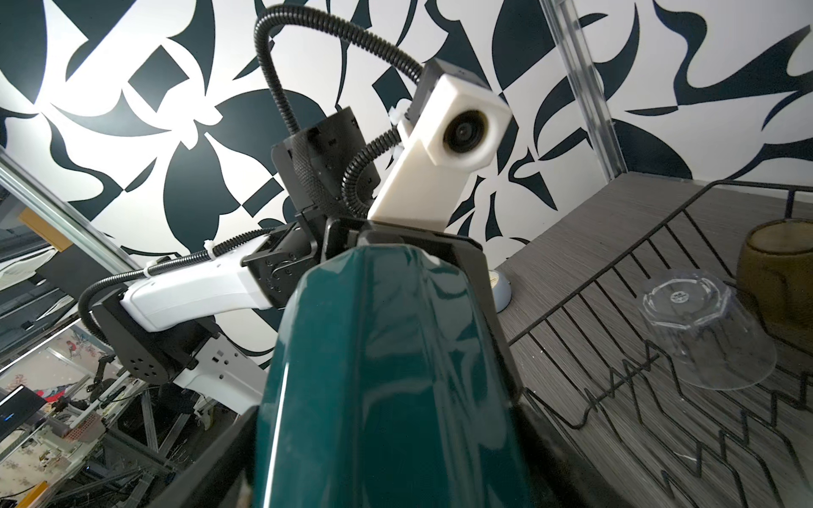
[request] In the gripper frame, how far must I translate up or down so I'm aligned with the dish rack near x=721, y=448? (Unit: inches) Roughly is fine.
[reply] Down by 7 inches.
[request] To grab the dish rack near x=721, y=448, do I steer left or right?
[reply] Right.
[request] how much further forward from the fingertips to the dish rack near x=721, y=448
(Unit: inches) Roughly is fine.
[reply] 4 inches.
